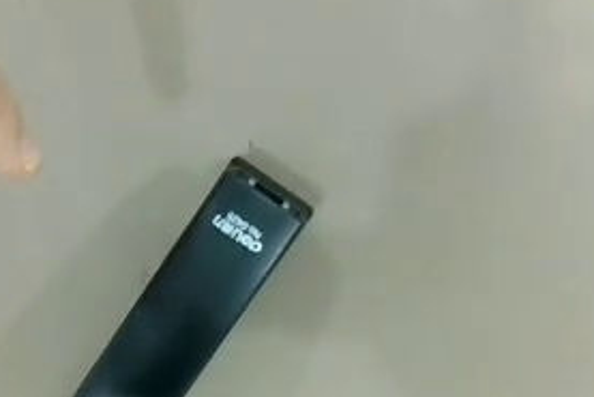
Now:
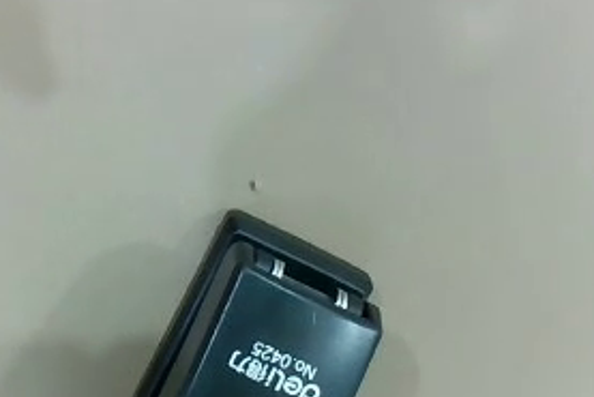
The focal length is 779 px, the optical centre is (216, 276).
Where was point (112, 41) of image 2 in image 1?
[178, 44]
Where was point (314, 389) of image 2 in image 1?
[258, 245]
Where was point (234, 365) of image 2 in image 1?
[215, 223]
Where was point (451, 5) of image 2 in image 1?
[384, 47]
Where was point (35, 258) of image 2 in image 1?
[110, 168]
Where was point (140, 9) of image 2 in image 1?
[197, 27]
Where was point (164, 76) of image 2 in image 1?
[205, 68]
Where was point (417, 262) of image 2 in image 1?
[346, 206]
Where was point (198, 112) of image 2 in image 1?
[222, 93]
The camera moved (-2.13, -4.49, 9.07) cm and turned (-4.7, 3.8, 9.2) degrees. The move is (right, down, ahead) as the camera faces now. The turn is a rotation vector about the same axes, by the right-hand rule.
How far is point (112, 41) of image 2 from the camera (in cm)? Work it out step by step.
In image 1: (178, 44)
Lens distortion: too large to triangulate
Depth by eye ≈ 14.3 cm
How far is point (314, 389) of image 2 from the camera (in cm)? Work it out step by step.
In image 1: (258, 245)
Lens distortion: small
Without the rotation = (258, 245) rotated by (4.7, -3.8, -9.2) degrees = (196, 179)
Disparity in y = 179 - 389 = -210 px
Pixels from centre = 179 - 276 = -97 px
Depth = (focal length * move down - pixels from centre * move ahead) / disparity = (779 * (-4.49) - (-97) * 9.07) / (-210) = (-3497.71 - (-879.79)) / (-210) = -2617.92 / (-210) = 12.5 cm
